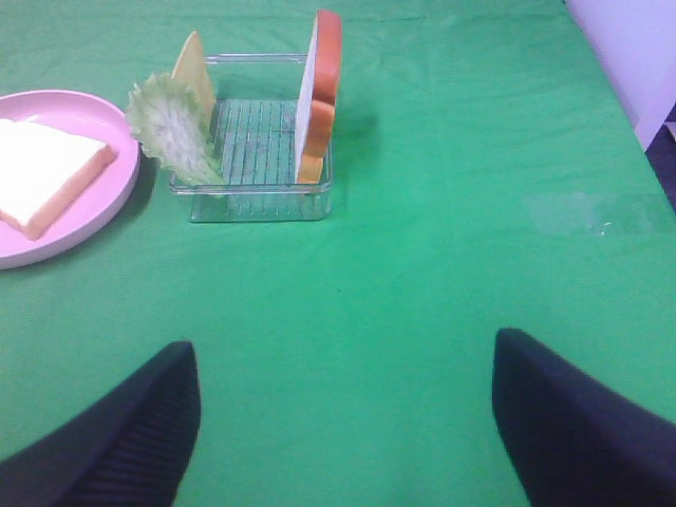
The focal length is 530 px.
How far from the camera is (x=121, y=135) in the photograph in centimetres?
49.5

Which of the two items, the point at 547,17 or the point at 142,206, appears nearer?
the point at 142,206

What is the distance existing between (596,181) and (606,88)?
15.4 centimetres

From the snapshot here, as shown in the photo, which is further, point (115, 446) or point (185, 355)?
point (185, 355)

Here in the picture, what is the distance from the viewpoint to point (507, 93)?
0.57m

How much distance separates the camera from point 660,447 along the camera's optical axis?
72 millimetres

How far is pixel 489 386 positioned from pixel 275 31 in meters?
0.48

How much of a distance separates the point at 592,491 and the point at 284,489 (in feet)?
0.90

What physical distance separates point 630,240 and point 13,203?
20.08 inches

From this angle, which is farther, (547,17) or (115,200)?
(547,17)

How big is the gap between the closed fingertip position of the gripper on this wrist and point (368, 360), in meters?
0.26

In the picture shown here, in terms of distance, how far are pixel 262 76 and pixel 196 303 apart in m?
0.30

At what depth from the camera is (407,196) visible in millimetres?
475

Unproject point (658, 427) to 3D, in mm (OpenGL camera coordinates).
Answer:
(47, -28, -78)

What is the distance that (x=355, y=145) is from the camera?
1.700ft

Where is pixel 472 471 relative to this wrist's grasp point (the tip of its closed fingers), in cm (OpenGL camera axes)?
(8.3, -11.5, -20.9)

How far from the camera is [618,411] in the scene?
0.272 feet

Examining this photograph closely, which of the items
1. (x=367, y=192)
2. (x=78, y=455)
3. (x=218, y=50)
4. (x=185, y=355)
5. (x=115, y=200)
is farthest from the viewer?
(x=218, y=50)

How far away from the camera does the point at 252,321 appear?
1.284 ft

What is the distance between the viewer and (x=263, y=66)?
23.60 inches

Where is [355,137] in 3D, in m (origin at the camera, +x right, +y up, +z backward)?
(0.017, 0.096, -0.525)

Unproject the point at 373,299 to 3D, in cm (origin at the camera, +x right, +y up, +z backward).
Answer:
(2.7, -5.0, -40.5)

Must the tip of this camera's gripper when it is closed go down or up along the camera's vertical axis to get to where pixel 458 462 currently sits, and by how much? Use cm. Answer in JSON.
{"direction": "down", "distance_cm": 11.1}

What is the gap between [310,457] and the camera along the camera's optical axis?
1.087 ft

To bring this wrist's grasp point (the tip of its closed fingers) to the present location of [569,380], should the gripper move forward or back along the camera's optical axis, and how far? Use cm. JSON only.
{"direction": "back", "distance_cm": 2.8}

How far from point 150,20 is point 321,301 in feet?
1.49

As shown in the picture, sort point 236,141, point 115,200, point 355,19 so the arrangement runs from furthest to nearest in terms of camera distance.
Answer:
1. point 355,19
2. point 236,141
3. point 115,200
